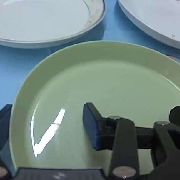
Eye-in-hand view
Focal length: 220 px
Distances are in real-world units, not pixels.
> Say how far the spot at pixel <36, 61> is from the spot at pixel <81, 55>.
about 5.0 centimeters
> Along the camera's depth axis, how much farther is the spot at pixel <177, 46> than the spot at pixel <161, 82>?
about 3.3 centimeters
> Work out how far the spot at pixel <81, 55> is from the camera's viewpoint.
about 19.1 centimeters
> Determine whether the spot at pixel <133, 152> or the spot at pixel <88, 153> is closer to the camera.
the spot at pixel <133, 152>
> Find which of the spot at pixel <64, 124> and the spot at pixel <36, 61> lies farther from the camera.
the spot at pixel <36, 61>
